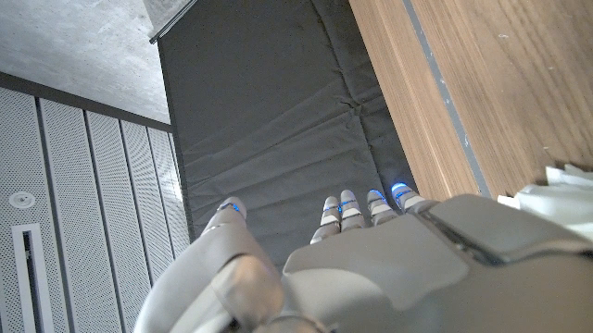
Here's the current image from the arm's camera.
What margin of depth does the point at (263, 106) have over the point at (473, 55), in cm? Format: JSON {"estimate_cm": 58.0}
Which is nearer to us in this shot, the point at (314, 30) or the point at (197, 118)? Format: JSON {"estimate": "point at (314, 30)"}
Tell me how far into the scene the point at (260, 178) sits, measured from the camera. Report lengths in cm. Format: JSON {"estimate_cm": 76.7}
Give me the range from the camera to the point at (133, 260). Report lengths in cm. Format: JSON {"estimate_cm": 126.4}
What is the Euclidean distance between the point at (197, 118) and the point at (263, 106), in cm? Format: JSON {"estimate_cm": 33.2}
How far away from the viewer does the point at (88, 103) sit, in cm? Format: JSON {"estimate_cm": 126.4}
